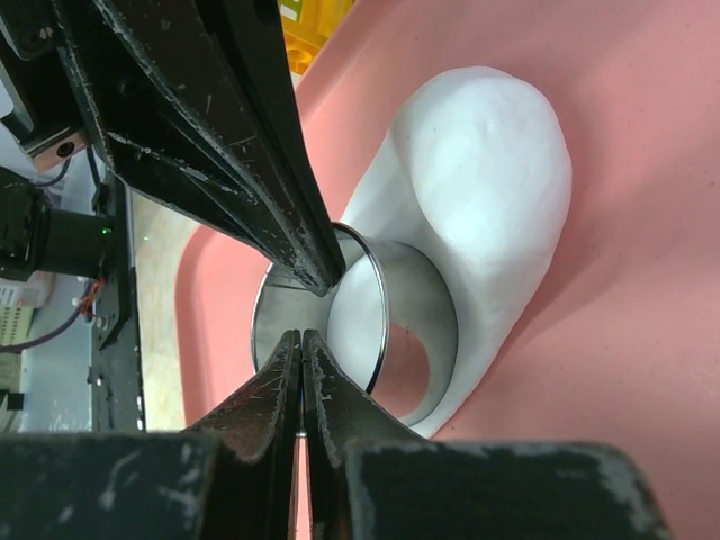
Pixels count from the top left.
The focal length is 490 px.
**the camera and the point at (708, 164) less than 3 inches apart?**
Nope.

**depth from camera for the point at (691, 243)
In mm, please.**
The point at (691, 243) sits about 114 millimeters away.

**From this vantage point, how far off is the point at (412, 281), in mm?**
147 millimeters from the camera.

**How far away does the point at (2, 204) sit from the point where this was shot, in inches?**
15.0 inches or so.

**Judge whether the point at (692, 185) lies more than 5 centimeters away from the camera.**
Yep.

